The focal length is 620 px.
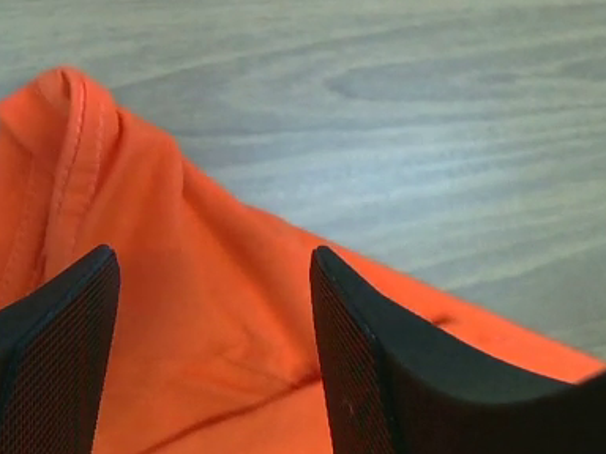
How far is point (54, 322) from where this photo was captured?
9.4 cm

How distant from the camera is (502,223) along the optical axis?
271 millimetres

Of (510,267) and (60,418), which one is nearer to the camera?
(60,418)

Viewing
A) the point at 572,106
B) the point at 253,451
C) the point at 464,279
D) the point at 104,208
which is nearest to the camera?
the point at 104,208

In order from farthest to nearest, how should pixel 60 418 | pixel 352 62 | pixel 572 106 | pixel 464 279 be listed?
pixel 572 106 → pixel 464 279 → pixel 352 62 → pixel 60 418

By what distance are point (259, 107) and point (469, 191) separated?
9.7 cm

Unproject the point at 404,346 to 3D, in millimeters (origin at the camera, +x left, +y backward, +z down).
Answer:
(-14, -89, 16)

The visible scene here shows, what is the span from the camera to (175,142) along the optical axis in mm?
204

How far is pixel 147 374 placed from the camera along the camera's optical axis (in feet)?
0.669

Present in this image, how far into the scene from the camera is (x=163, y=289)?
20.3cm

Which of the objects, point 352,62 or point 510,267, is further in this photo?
point 510,267

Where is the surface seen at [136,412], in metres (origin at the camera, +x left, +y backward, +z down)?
(0.055, -0.204, 0.061)

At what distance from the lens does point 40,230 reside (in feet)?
0.638

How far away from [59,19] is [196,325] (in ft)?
0.376

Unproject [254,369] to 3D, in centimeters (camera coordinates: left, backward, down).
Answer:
(1.7, -22.0, 5.0)

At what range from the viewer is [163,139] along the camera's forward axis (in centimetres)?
20.0

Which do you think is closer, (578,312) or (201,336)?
(201,336)

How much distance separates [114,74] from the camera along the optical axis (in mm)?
207

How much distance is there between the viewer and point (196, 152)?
0.719 ft

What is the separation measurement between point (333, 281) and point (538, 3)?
0.216m

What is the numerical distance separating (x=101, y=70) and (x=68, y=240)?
6.1cm

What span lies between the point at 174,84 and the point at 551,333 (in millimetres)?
192

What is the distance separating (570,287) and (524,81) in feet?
0.304
